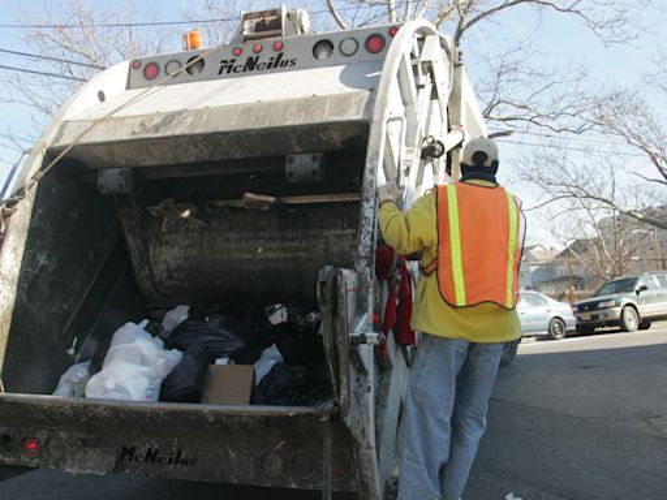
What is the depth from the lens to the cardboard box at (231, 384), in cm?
296.3
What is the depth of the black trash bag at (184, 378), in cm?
292.6
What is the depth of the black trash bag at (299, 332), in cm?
343.0
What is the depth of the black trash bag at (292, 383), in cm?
298.6
